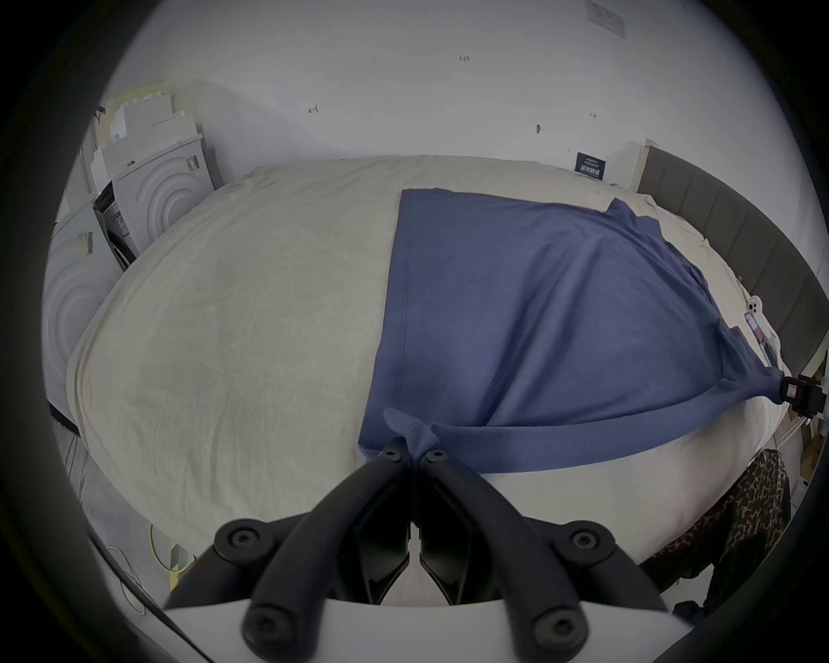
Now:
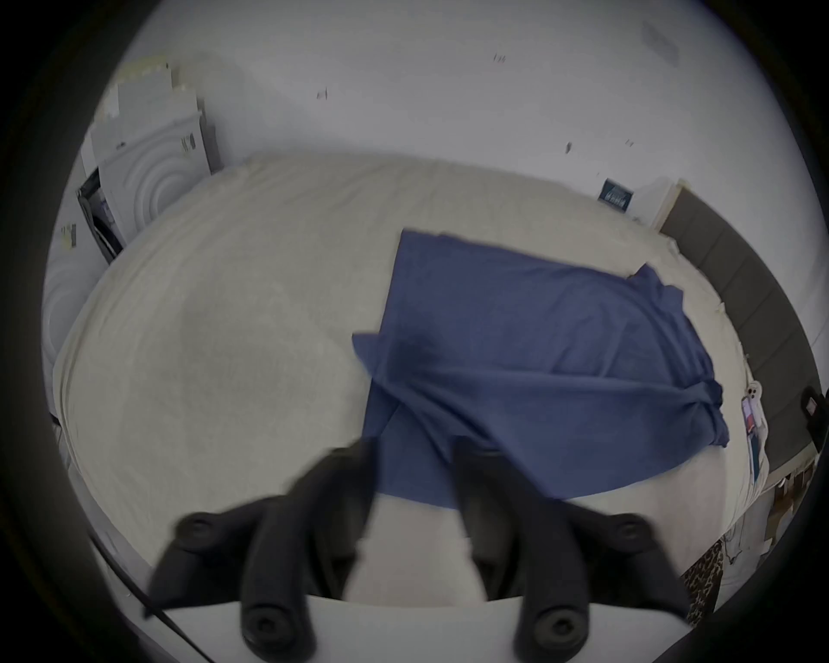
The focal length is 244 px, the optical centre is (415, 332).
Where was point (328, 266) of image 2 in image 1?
[345, 214]
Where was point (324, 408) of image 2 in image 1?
[353, 282]
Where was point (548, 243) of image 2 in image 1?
[524, 193]
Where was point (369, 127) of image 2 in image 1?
[359, 135]
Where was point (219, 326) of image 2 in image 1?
[254, 259]
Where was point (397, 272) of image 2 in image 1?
[402, 211]
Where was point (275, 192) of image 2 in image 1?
[286, 187]
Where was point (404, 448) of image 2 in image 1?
[424, 296]
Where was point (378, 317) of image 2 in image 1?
[391, 233]
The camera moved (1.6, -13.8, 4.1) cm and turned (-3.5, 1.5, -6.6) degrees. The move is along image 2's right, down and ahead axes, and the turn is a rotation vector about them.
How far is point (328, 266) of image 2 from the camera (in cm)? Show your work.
In image 1: (345, 214)
Lens distortion: too large to triangulate
Depth by eye ≈ 29.9 cm
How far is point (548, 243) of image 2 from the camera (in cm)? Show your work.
In image 1: (524, 193)
Lens distortion: too large to triangulate
Depth by eye ≈ 40.0 cm
